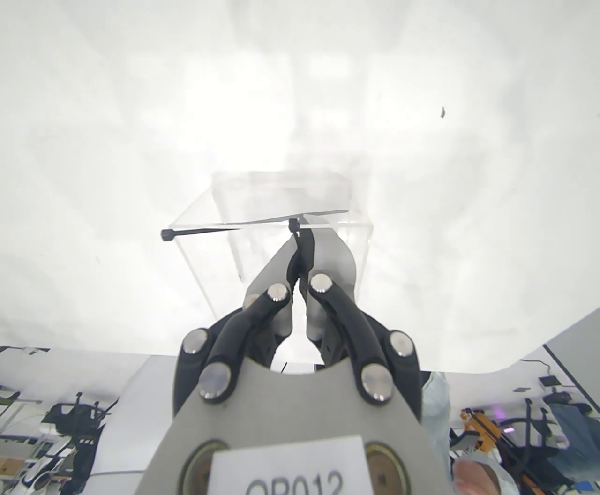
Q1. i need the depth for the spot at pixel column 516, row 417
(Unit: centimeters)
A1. 246.1 centimeters.

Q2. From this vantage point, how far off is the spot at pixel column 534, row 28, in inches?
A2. 3.0 inches.

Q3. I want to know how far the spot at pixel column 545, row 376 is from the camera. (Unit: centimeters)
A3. 201.5 centimeters.

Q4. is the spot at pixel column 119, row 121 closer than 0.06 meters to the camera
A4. No.

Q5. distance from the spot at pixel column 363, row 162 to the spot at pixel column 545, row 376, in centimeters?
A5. 328.7 centimeters.

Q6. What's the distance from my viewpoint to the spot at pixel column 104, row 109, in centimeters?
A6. 10.1 centimeters.

